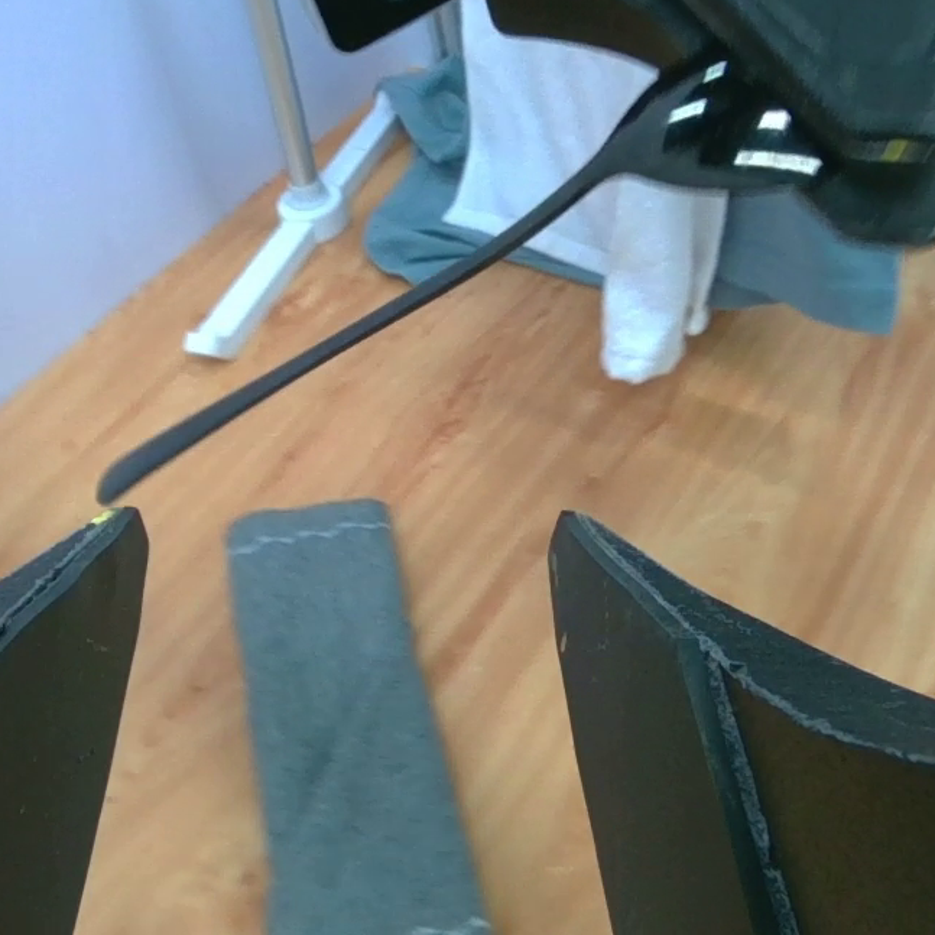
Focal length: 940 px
After a 4 cm push forward along its pointing axis, is the end effector still shy of the strip? True or false? True.
